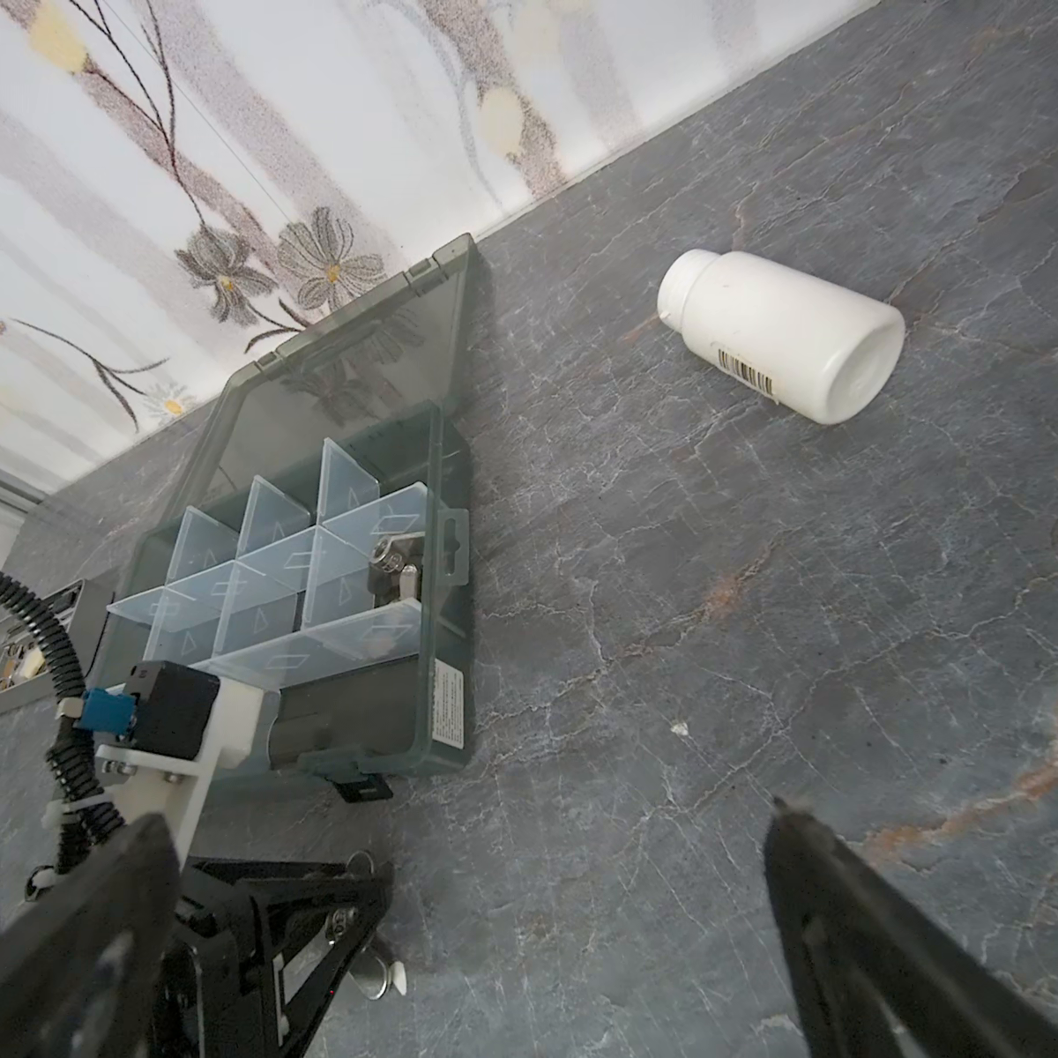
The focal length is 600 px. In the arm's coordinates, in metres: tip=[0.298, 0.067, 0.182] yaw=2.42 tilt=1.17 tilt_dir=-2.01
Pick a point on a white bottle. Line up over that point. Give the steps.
White bottle: pixel (782, 333)
Where the gripper would land: (727, 923)
Offset right in the image ≈ 0.081 m
Offset up in the image ≈ 0.194 m
Image right, in the arm's axes = (cos(yaw), sin(yaw)) = (cos(2.42), sin(2.42)) = (-0.751, 0.661)
Image up, in the arm's axes = (-sin(yaw), cos(yaw)) = (-0.661, -0.751)
Move = offset right × image right + offset up × image up = 0.081 × (-0.751, 0.661) + 0.194 × (-0.661, -0.751) = (-0.189, -0.092) m
Goal = tip + move = (0.298, 0.067) + (-0.189, -0.092) = (0.109, -0.025) m
Distance to move = √((-0.189)² + (-0.092)²) = 0.210 m
Lined up before moving (within 0.02 m)? 0.210 ≥ 0.02, so no
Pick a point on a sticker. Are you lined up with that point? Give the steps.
Sticker: pixel (448, 705)
Where the gripper would land: (727, 923)
Offset right in the image ≈ -0.101 m
Offset up in the image ≈ 0.083 m
Image right, in the arm's axes = (cos(yaw), sin(yaw)) = (cos(2.42), sin(2.42)) = (-0.751, 0.661)
Image up, in the arm's axes = (-sin(yaw), cos(yaw)) = (-0.661, -0.751)
Move = offset right × image right + offset up × image up = -0.101 × (-0.751, 0.661) + 0.083 × (-0.661, -0.751) = (0.021, -0.129) m
Goal = tip + move = (0.298, 0.067) + (0.021, -0.129) = (0.319, -0.062) m
Distance to move = √(0.021² + (-0.129)²) = 0.131 m
Lined up (within 0.02 m)? 0.131 ≥ 0.02, so no
